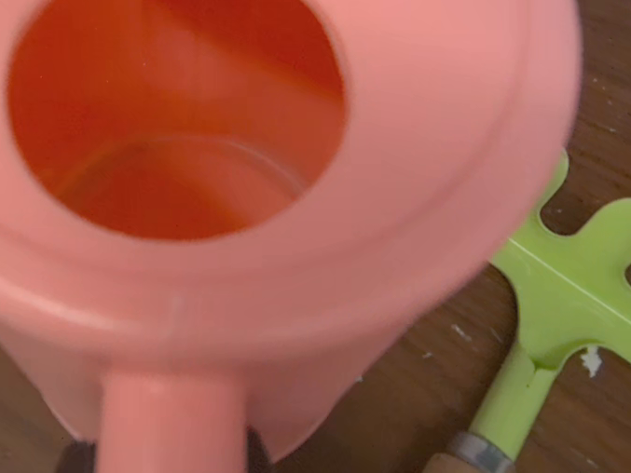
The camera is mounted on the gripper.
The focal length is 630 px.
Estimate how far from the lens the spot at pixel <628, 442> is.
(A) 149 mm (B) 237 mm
B
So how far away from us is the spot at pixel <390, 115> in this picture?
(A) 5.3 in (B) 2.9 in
B
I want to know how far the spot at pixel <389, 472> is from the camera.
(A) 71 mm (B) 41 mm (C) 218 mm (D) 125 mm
C
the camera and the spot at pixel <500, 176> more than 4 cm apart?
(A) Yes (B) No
A
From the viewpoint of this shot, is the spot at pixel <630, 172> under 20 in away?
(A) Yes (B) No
A
